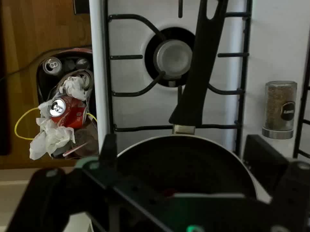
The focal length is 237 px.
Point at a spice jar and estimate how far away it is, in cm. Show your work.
Location: (280, 107)
Endpoints: (277, 139), (281, 80)
Span in pixels = √((281 − 277)² + (139 − 80)²) = 59 px
Physical span ≈ 9.4 cm
Depth = focal length × physical span / span in pixels = 237 × 9.4 / 59 = 37.8 cm
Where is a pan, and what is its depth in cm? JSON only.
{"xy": [185, 161], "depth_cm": 38.6}
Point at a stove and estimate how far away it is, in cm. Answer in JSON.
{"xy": [280, 48], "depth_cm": 38.4}
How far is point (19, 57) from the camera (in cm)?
133.2
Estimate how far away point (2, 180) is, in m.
1.371
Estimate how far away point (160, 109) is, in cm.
41.5
